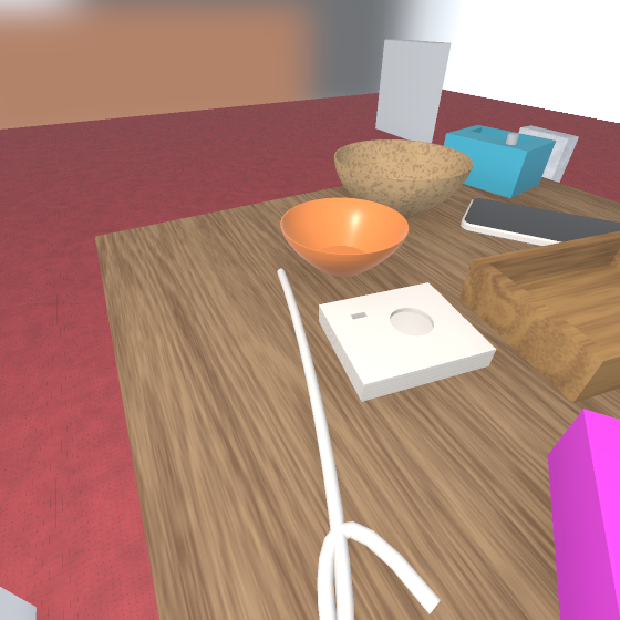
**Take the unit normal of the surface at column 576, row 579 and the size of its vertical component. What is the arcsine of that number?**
0 degrees

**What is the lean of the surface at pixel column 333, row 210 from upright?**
31 degrees

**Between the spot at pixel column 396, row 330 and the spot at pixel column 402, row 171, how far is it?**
27.3 cm

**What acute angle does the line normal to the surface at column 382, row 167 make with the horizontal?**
38 degrees

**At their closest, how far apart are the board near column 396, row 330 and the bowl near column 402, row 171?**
10.2 cm

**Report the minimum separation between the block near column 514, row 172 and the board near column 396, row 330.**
24.4 cm

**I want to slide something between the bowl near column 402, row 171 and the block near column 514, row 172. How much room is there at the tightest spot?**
6.1 cm

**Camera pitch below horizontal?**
39 degrees

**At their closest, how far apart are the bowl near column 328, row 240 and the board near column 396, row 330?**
2.5 cm

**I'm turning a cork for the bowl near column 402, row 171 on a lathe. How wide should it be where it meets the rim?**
13.3 cm

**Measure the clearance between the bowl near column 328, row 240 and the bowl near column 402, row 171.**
1.3 cm

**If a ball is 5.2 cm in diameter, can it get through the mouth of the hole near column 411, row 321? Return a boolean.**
false

